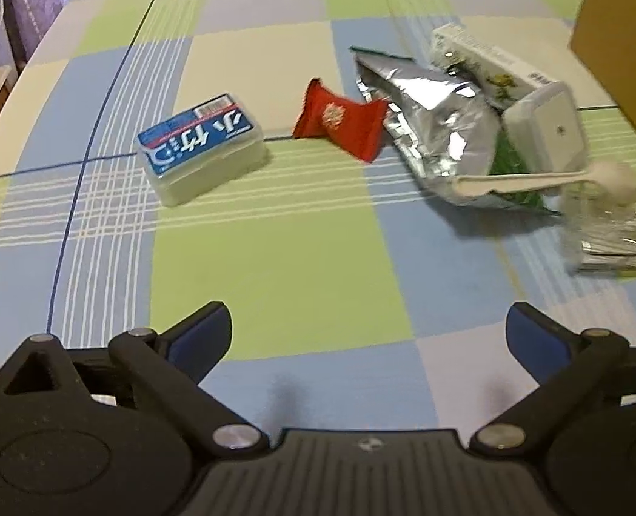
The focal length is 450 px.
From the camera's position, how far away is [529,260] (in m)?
0.257

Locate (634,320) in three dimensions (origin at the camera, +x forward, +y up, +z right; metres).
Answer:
(0.227, -0.045, 0.191)

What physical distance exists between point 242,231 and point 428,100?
0.494ft

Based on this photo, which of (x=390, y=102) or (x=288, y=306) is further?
(x=390, y=102)

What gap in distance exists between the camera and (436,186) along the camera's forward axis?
0.852ft

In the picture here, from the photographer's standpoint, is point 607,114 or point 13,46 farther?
point 13,46

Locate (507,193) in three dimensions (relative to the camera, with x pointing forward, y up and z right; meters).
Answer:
(0.234, 0.034, 0.105)

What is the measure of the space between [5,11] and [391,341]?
1.598 m

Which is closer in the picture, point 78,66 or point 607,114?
point 607,114

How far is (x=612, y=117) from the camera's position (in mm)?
331

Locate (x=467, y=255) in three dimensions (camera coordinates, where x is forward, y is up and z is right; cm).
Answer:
(26.3, 0.0, 8.9)

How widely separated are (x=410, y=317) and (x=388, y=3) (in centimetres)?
36.7

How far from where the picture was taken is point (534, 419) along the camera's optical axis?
0.063m

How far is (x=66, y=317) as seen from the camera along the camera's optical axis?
24.7 cm

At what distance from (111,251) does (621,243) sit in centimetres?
32.3

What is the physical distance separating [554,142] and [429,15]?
0.241 m

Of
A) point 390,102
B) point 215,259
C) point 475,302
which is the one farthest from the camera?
point 390,102

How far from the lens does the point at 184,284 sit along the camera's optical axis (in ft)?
0.850

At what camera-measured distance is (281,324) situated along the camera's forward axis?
0.800ft

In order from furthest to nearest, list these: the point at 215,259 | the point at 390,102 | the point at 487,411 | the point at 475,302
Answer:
1. the point at 390,102
2. the point at 215,259
3. the point at 475,302
4. the point at 487,411

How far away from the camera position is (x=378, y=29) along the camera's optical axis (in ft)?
1.329

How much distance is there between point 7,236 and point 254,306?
0.202 metres

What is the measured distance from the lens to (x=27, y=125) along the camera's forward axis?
13.58 inches
